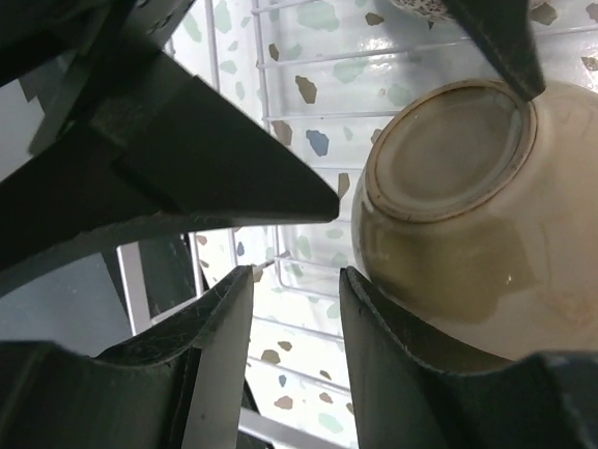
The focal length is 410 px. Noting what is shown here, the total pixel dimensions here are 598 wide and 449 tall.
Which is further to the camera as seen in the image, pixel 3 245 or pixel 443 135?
pixel 443 135

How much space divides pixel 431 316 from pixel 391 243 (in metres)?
0.025

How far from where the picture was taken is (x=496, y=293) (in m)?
0.112

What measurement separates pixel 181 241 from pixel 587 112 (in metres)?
0.286

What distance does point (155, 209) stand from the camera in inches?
3.77

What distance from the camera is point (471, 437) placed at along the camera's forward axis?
4.5 cm

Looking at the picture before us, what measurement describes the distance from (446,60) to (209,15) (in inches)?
6.10

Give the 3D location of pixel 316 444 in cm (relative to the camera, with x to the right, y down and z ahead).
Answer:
(0.7, 9.0, 16.6)

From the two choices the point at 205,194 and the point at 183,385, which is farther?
the point at 205,194

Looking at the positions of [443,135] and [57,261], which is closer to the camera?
[57,261]

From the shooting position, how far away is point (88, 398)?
4.2cm

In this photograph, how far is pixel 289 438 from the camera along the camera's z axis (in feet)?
0.552

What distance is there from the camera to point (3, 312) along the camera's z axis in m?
0.529

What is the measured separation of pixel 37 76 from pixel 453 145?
383 mm

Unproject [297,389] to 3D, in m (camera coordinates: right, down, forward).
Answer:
(-0.001, 0.129, 0.317)

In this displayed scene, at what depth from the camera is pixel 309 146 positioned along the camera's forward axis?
25.5 centimetres

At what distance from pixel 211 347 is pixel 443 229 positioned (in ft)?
0.229

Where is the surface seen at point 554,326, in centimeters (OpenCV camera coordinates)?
(6.9, 2.8, 11.0)

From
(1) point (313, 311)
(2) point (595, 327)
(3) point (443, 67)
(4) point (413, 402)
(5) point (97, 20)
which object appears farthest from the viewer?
(1) point (313, 311)

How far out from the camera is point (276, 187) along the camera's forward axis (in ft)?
0.428

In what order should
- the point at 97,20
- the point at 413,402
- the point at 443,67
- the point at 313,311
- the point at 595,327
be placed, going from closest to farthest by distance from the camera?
the point at 413,402, the point at 97,20, the point at 595,327, the point at 443,67, the point at 313,311

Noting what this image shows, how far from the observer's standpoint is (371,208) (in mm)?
131

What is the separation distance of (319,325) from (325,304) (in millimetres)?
18
